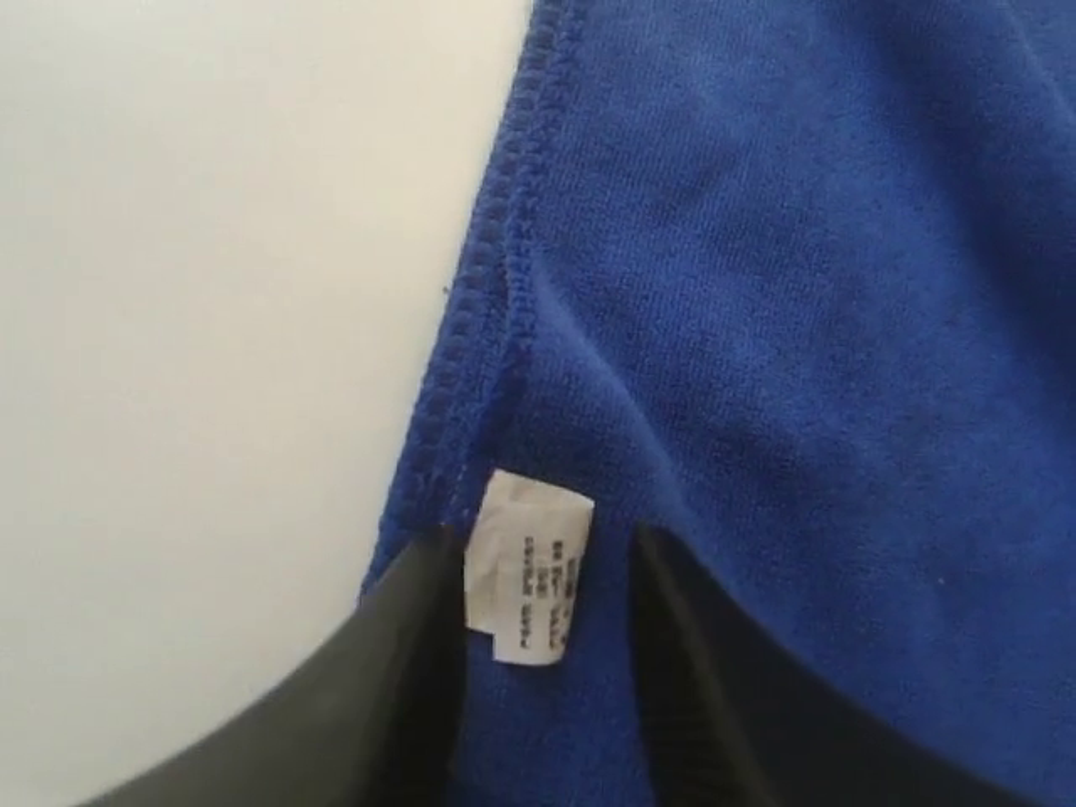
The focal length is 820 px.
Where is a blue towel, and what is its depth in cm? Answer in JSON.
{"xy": [764, 298], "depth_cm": 15.1}
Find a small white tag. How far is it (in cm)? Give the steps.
Pixel: (532, 528)
Edges: (505, 660), (539, 482)
Size in the image = √((539 - 505)² + (660 - 482)²) = 181 px
Actual size ≈ 2.7 cm
Distance = focal length × actual size / size in the image = 820 × 2.7 / 181 = 12.2 cm
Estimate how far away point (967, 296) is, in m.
0.16
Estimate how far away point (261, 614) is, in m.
0.12
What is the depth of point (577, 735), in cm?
12.8
